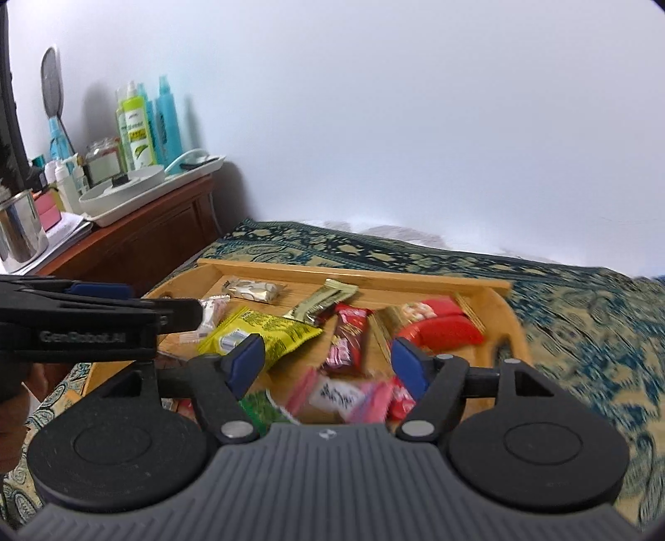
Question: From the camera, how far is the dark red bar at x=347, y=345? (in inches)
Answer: It's roughly 9.4 in from the lens.

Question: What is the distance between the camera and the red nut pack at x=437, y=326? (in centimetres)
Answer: Somewhere near 22.2 cm.

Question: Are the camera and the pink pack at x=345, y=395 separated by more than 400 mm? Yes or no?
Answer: No.

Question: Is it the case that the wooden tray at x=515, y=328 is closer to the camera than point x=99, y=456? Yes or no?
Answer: No.

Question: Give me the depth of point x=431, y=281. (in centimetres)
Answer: Depth: 30.0 cm.

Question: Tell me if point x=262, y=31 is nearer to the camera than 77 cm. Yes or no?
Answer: Yes.

